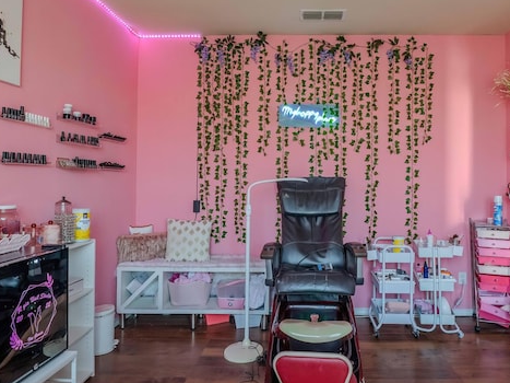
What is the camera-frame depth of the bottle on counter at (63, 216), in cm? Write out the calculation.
Edges: (62, 195), (70, 242)
Actual size across the view ≈ 30.7 cm
Apparent size = √((70 - 62)² + (242 - 195)²) = 48 px
Focal length ≈ 350 px
Distance = focal length × actual size / apparent size = 350 × 30.7 / 48 = 223.9 cm
